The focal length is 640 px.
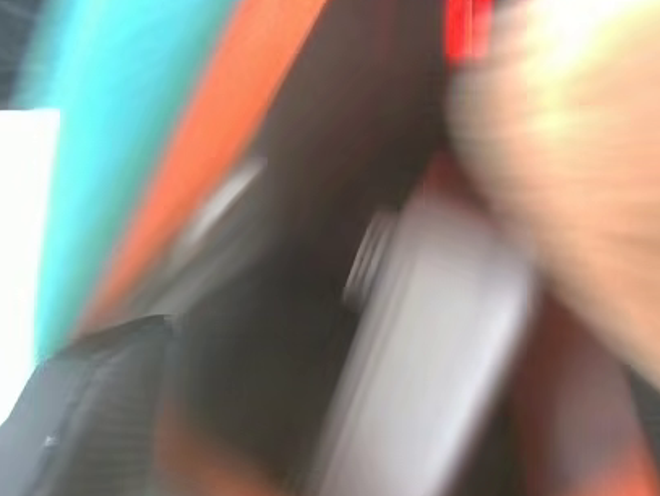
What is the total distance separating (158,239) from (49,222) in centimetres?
1.5

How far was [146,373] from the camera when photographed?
8.4cm

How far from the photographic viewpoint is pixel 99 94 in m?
0.08

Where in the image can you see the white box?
(440, 320)

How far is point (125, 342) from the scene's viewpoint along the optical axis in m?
0.08

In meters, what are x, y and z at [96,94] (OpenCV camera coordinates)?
(-0.027, -0.018, 0.075)

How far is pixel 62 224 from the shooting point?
7.4 cm

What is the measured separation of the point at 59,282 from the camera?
74 mm

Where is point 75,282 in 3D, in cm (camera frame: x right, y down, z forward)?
(-3.0, 0.4, 7.5)

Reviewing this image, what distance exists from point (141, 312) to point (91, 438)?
0.068 ft

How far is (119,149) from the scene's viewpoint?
0.08 m

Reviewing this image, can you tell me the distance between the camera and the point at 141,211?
0.267 ft

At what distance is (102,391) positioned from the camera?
0.07 m
